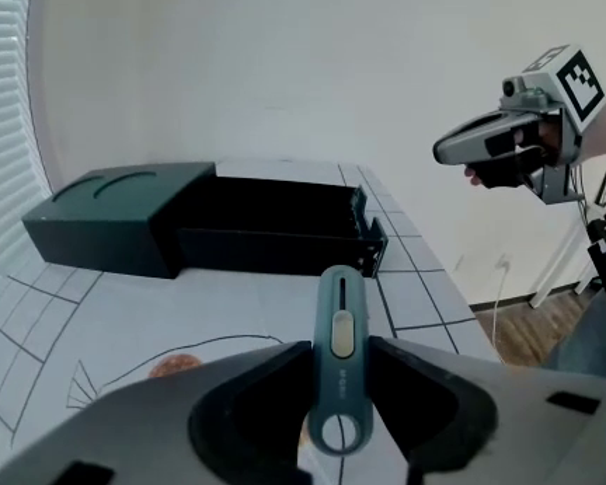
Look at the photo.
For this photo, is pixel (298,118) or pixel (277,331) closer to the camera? Pixel (277,331)
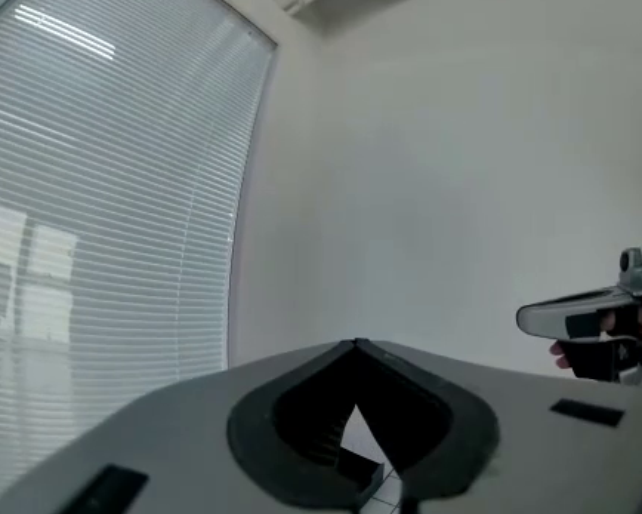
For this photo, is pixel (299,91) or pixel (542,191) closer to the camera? Pixel (542,191)
